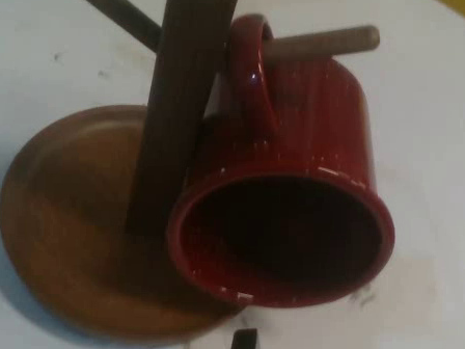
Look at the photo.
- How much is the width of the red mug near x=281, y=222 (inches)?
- 3.2 inches
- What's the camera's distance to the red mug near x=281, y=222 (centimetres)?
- 33.3 centimetres
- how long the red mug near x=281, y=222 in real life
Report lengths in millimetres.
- 119 millimetres
